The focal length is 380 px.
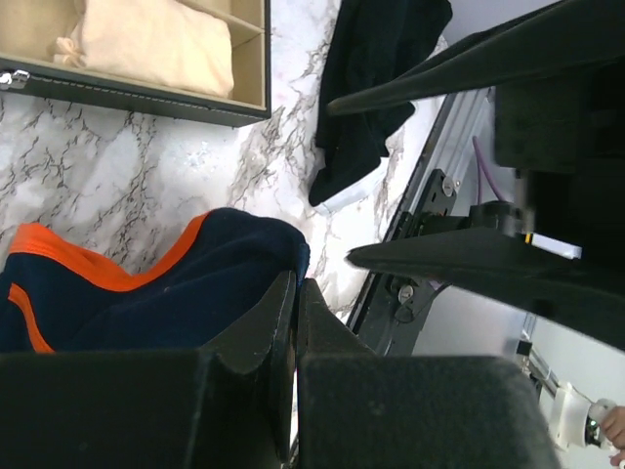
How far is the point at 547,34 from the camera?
0.114 m

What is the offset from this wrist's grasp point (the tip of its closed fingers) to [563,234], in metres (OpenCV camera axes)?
(0.121, -0.021, 0.025)

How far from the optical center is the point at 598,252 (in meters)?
0.142

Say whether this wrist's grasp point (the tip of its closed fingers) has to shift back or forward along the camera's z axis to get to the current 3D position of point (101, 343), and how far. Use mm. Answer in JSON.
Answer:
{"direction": "forward", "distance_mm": 56}

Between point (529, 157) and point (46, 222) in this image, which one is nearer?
point (529, 157)

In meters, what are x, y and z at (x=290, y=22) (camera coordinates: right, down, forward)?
(-0.024, -0.208, 0.366)

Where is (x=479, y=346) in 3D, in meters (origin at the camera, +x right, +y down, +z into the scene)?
(0.298, 0.195, 0.691)

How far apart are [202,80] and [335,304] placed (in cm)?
27.0

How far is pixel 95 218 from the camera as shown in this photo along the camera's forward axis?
0.864ft

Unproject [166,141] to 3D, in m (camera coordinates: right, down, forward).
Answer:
(-0.114, -0.075, 0.293)

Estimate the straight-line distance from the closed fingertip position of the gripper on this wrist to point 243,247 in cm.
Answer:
3.5

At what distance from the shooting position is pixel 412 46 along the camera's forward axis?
1.529 ft

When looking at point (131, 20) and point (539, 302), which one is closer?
point (539, 302)

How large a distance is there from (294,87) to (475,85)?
0.274m

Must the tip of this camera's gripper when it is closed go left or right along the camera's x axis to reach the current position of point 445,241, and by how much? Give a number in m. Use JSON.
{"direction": "right", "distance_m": 0.067}

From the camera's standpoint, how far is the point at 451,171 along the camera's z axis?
1.918ft

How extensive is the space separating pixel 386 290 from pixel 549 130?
0.355 meters

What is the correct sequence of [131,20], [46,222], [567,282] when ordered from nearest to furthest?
[567,282]
[131,20]
[46,222]

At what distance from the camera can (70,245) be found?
0.244 metres

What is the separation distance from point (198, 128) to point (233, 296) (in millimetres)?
194

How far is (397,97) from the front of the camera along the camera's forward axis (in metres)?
0.142

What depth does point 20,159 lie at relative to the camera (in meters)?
0.233

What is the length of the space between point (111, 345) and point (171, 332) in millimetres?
45

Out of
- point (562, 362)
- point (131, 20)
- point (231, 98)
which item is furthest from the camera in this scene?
point (562, 362)

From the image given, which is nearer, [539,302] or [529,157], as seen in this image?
[539,302]

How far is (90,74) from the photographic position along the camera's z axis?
0.214 meters

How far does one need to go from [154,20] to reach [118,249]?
0.155m
